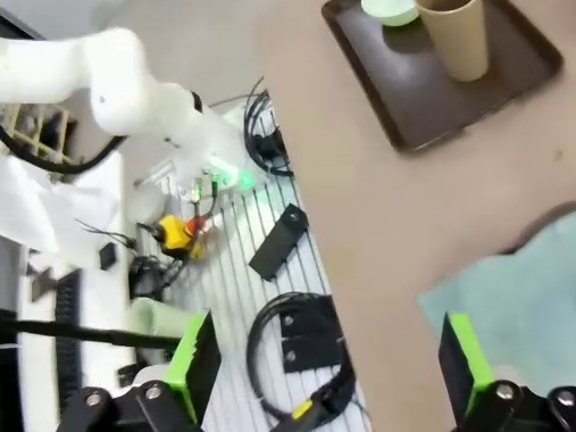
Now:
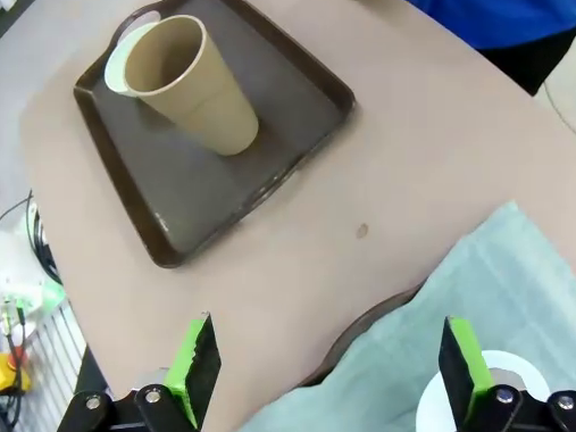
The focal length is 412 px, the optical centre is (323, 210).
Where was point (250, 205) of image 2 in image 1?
[474, 120]
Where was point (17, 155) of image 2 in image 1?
[192, 77]
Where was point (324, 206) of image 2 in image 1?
[531, 132]
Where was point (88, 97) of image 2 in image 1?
[333, 19]
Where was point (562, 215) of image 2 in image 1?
out of view
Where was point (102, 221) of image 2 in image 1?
[339, 113]
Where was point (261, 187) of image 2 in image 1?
[483, 109]
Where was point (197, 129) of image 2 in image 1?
[452, 51]
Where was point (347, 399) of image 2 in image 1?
[527, 272]
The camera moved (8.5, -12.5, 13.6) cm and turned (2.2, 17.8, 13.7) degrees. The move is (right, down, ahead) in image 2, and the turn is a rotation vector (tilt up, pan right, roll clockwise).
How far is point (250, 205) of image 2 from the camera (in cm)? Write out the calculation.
In image 1: (474, 120)
Lens distortion: too large to triangulate
Depth by eye ≈ 43.4 cm
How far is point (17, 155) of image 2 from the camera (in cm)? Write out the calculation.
In image 1: (192, 77)
Lens distortion: too large to triangulate
Depth by eye ≈ 188.1 cm
